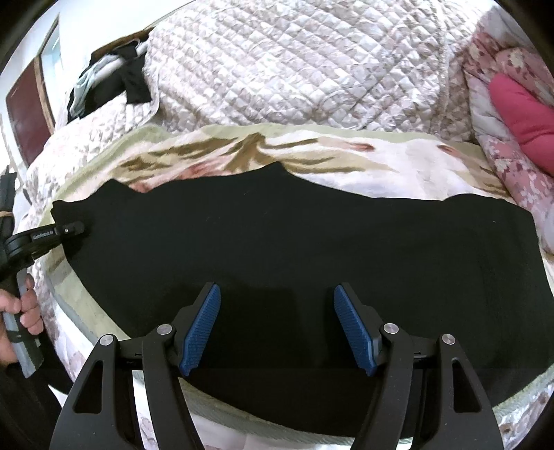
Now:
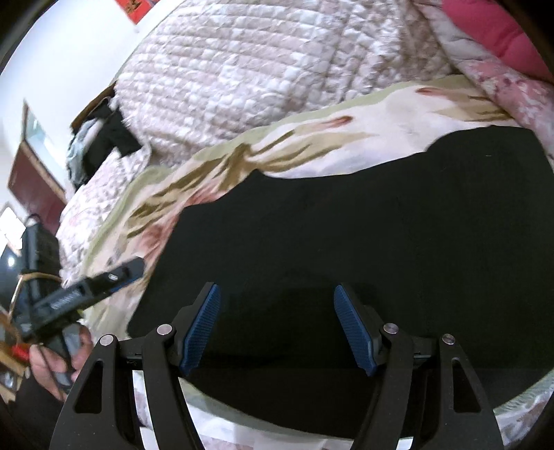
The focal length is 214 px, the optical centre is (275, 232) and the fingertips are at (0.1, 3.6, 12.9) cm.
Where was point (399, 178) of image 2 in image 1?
[421, 214]
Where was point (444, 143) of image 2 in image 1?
[461, 199]
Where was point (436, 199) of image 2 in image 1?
[450, 241]
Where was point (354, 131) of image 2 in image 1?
[377, 161]
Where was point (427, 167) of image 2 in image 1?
[444, 214]
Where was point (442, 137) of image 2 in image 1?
[460, 195]
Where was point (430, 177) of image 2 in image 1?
[447, 222]
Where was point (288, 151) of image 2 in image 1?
[309, 156]
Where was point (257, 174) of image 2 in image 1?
[278, 167]
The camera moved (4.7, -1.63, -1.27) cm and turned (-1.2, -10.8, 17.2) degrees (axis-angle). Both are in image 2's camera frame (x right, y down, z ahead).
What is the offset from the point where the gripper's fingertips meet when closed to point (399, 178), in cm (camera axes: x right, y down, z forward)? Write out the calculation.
Same point in image 1: (421, 214)
Lens distortion: too large to triangulate
Depth ≈ 13.9 cm
Right of the camera ≈ 9.4 cm
Down from the camera ≈ -4.1 cm
From the fingertips = (right, down, depth) − fingertips = (9.4, -4.1, 13.9) − (0.1, 3.6, 12.9) = (9.3, -7.7, 1.0) cm
Between the fingers? no
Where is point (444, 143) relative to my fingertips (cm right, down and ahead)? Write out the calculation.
Same point in image 1: (461, 199)
Lens distortion: too large to triangulate
Depth ≈ 11.5 cm
Right of the camera ≈ 13.0 cm
Down from the camera ≈ -6.9 cm
From the fingertips = (right, down, depth) − fingertips = (13.0, -6.9, 11.5) − (0.1, 3.6, 12.9) = (12.9, -10.5, -1.4) cm
Between the fingers? no
